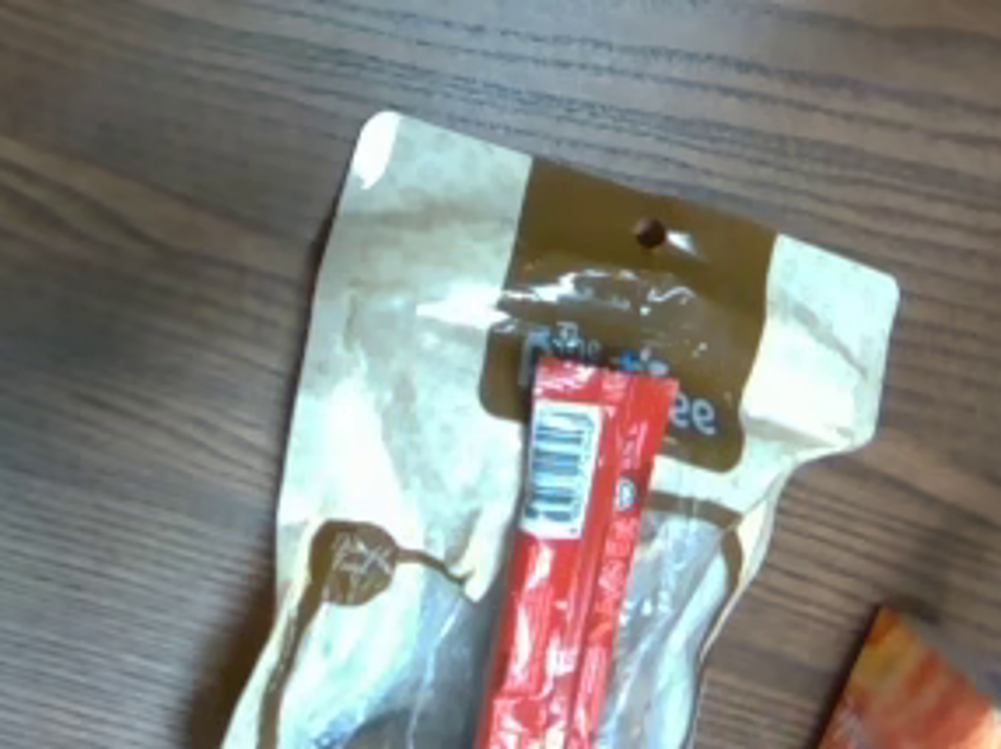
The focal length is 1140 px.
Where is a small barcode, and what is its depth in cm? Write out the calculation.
Pixel: (561, 460)
Edges: (551, 538), (568, 403)
Apparent size = √((568 - 551)² + (538 - 403)²) = 136 px
Real size ≈ 3.3 cm
Depth = focal length · real size / apparent size = 1140 · 3.3 / 136 = 27.7 cm
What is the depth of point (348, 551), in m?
0.283
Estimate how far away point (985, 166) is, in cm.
31.1
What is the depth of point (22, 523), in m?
0.284
